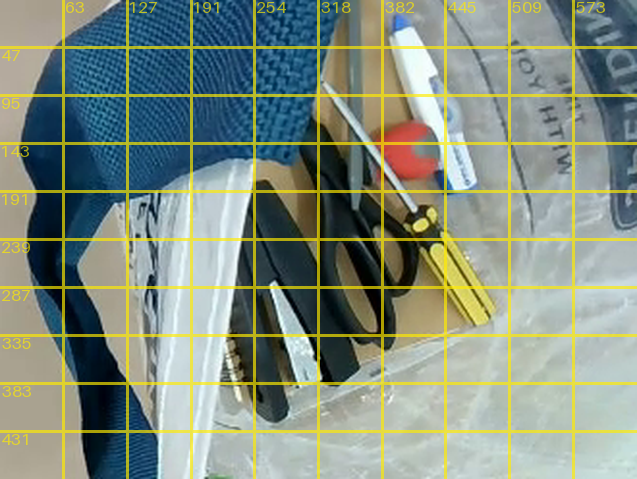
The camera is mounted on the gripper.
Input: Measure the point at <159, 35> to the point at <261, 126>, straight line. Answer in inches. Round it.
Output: About 1 inch.
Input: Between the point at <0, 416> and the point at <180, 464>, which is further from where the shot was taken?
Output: the point at <0, 416>
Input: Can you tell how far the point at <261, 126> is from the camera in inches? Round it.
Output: That's 4 inches.
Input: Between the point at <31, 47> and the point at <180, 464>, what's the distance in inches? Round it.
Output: About 13 inches, straight-line.
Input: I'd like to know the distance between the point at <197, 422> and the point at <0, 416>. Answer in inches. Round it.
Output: Close to 12 inches.
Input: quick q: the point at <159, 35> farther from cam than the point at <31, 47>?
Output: no
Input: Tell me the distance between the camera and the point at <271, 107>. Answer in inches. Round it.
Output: It's about 4 inches away.
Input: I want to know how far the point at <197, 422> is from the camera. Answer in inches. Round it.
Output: Its depth is about 4 inches.
